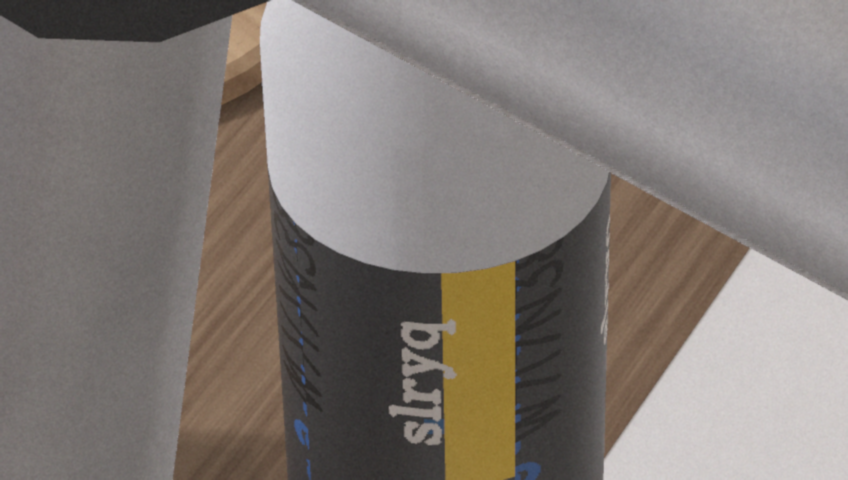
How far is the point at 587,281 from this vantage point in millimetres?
789

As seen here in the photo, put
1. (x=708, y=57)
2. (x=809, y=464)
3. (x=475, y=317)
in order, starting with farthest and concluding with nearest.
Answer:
(x=809, y=464)
(x=475, y=317)
(x=708, y=57)

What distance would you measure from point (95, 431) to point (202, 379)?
1.422ft

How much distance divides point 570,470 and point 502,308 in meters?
0.066

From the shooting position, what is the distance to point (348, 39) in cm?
73.5

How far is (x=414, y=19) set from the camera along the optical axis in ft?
1.391

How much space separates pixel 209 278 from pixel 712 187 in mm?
574

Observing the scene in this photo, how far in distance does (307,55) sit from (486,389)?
9.2 centimetres

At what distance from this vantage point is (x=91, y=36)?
0.451 metres

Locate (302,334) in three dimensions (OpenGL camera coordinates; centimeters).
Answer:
(-2.7, -2.1, -79.7)

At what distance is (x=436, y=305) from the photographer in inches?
30.24

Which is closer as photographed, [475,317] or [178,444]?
[475,317]

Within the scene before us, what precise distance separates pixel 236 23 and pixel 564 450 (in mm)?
261

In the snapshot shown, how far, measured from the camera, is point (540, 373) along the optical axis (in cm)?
79.2

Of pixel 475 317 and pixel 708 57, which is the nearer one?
pixel 708 57

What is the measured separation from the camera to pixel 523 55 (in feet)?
1.363

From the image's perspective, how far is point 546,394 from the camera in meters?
0.798

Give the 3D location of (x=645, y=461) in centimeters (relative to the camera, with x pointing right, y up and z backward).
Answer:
(5.8, -5.8, -92.6)

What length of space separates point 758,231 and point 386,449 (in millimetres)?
394

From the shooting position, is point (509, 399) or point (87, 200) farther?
point (509, 399)

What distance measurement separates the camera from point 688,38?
40.2 centimetres

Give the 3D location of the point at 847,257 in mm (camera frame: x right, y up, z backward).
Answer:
(48, -2, -407)

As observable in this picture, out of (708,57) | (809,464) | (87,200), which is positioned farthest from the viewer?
(809,464)
